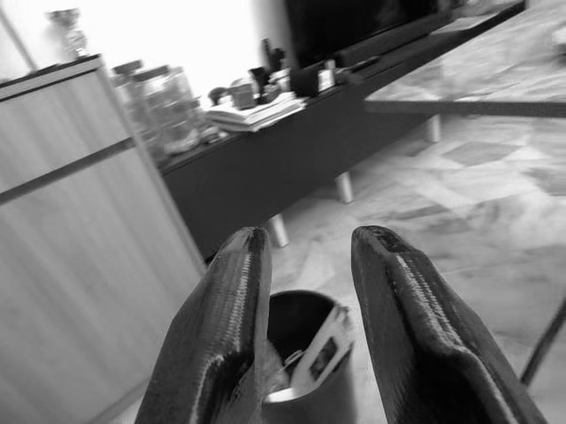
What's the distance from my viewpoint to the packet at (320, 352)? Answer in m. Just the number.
0.763
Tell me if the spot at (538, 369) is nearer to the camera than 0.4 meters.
no
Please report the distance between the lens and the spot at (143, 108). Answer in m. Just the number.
1.033
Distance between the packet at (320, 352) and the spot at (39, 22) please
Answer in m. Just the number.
1.199
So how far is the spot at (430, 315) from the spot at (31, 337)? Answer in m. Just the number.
0.981
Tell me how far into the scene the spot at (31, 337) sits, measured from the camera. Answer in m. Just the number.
0.802
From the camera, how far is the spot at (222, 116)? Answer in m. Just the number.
1.185
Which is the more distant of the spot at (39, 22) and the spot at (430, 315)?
spot at (39, 22)
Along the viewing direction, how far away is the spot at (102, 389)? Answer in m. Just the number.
0.923
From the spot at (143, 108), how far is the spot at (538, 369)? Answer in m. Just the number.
1.167
